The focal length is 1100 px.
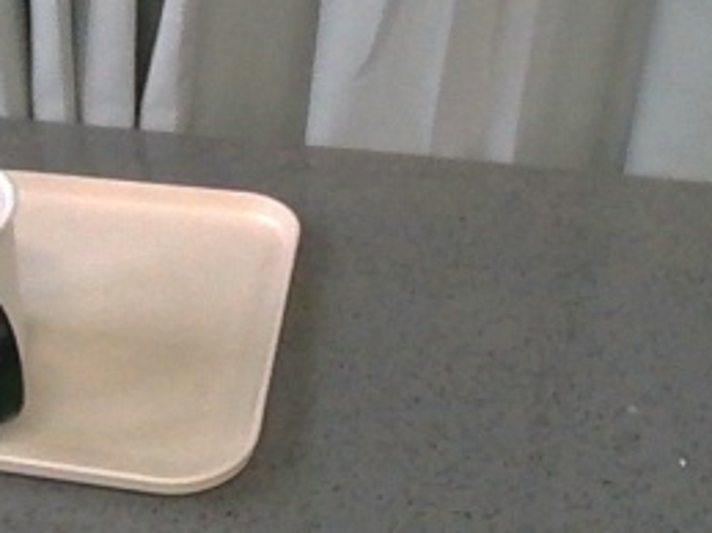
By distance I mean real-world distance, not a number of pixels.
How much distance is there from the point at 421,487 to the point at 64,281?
21.1cm

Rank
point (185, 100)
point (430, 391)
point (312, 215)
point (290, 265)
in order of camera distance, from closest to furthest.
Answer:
point (430, 391), point (290, 265), point (312, 215), point (185, 100)

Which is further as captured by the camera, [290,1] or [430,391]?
[290,1]

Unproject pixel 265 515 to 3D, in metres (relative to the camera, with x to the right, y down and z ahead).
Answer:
(-0.035, 0.094, 0.417)

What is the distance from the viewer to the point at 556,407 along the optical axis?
485 millimetres

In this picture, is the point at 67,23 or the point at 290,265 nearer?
the point at 290,265

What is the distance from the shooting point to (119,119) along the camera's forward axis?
0.677 m

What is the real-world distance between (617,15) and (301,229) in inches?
8.65

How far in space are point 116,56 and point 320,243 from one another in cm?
18.1

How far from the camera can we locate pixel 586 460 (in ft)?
1.508

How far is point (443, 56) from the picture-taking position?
62.9 cm

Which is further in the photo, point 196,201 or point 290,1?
point 290,1

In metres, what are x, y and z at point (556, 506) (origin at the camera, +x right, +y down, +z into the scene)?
(0.075, 0.092, 0.435)

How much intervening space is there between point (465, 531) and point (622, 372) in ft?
0.431

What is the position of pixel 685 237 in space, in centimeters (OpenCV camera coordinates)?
(17.5, -1.6, 62.0)

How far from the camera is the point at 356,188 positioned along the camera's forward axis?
0.640 meters

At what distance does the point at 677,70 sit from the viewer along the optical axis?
24.83 inches

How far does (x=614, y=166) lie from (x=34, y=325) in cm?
37.2

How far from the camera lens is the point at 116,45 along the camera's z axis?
644 millimetres

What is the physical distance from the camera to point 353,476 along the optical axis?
0.438m

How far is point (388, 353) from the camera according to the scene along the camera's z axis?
0.508 metres

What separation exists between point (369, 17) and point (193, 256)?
6.73 inches

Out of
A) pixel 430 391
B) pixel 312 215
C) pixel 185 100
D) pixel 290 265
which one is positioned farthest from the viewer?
pixel 185 100
